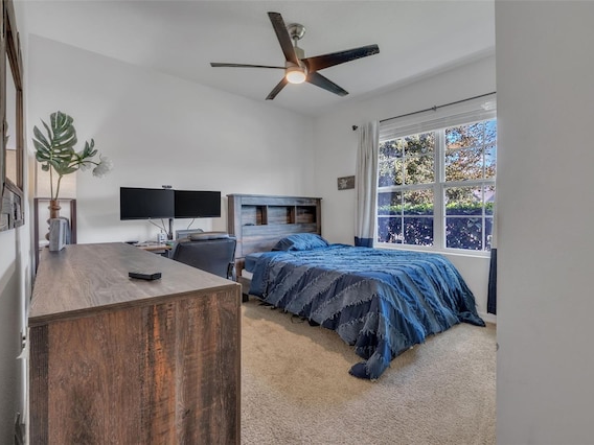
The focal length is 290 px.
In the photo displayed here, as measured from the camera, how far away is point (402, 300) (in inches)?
87.6

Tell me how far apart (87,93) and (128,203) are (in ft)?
3.91

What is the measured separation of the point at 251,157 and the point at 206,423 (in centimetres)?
389

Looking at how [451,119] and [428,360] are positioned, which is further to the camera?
[451,119]

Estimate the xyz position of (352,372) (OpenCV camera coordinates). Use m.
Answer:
(0.38, 1.01, 1.95)

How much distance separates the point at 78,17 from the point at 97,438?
3.18 m

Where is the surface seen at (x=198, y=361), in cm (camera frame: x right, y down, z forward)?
(-26, 37, 78)

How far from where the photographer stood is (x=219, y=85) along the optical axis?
382 centimetres

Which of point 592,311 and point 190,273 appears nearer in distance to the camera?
point 592,311

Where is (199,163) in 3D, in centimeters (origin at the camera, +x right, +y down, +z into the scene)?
(-126, -76, 382)

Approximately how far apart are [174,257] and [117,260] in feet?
2.72

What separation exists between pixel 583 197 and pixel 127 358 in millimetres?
1032

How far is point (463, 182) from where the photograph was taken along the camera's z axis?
10.8ft

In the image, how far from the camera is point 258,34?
107 inches

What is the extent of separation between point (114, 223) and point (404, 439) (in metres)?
3.19

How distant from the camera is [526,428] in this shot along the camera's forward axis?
65cm

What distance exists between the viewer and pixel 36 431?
0.59 meters

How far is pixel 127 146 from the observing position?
326 cm

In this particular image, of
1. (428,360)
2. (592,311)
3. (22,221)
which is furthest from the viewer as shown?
(428,360)

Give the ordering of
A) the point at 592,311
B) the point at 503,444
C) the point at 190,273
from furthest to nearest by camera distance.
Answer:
the point at 190,273
the point at 503,444
the point at 592,311

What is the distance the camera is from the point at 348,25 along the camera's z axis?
8.44ft

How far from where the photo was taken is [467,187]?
3298 millimetres

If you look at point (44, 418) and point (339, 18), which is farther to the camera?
point (339, 18)
